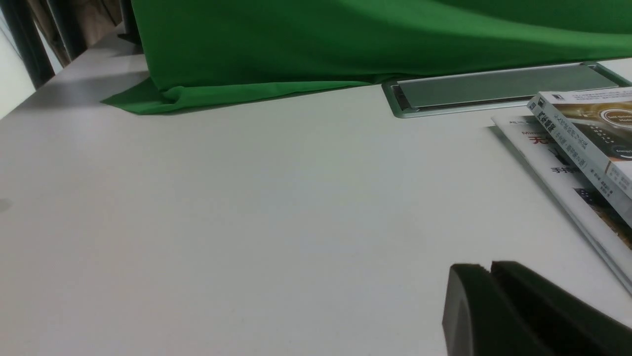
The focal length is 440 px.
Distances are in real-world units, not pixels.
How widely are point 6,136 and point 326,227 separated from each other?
47.7 cm

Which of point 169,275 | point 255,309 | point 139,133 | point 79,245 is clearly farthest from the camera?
point 139,133

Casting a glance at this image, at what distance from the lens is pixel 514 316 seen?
3.51 inches

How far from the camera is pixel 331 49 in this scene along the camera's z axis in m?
0.561

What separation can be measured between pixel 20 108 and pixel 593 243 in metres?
0.737

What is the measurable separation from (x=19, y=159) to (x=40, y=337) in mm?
308

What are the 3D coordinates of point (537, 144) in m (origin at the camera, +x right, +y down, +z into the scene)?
(0.206, -0.037, 0.421)

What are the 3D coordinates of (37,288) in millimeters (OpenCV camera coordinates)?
(-208, 78, 331)

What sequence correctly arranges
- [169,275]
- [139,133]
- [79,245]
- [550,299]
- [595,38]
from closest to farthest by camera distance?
[550,299]
[169,275]
[79,245]
[139,133]
[595,38]

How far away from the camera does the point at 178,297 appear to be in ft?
1.011

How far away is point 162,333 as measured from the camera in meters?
0.284

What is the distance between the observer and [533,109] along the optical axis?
45.1cm

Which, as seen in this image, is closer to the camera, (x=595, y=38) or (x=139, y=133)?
(x=139, y=133)

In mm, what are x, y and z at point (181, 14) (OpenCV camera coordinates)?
(-158, -196, 520)

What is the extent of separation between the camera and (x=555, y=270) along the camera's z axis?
0.294 m

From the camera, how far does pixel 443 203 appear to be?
362mm

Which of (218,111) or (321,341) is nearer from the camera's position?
(321,341)

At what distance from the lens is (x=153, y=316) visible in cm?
29.6

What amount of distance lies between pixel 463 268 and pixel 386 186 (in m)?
0.281

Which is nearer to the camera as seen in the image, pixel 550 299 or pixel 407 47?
pixel 550 299

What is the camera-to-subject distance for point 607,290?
27.6 cm

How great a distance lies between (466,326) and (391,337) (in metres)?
0.177

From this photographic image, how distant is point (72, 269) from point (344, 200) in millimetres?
221
